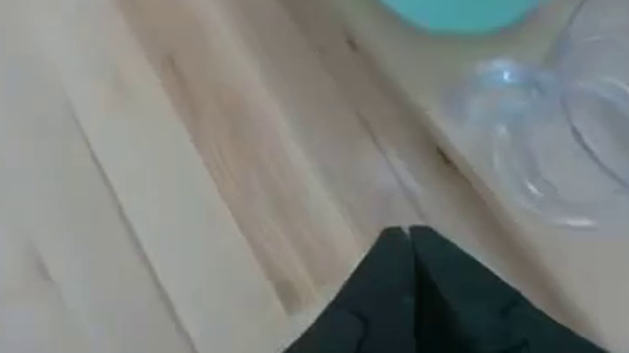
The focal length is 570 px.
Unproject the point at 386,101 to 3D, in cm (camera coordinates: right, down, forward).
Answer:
(3.6, -3.8, 28.5)

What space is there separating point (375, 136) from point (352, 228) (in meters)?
0.05

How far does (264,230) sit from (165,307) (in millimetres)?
57

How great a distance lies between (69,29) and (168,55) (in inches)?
2.14

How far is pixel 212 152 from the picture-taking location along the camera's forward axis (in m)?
0.28

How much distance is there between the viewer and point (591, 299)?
8.62 inches

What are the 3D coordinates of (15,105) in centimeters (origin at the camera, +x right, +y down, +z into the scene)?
(-15.0, -3.6, 29.3)

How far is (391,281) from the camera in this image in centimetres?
8.1

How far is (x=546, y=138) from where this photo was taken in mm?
231

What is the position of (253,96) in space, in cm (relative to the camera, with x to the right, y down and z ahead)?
(-3.0, -4.0, 28.9)

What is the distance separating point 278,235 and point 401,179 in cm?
6.5

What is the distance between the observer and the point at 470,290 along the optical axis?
0.08m

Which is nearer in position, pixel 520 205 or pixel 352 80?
pixel 520 205

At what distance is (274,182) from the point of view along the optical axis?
280 mm

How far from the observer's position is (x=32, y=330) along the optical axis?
0.27 metres

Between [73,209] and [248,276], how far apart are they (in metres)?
0.09

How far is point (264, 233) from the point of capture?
0.907 feet

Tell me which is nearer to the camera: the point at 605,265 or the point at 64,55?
the point at 605,265

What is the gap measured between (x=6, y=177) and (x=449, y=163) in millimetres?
216

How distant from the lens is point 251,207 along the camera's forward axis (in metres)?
0.28

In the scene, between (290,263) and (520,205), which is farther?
(290,263)
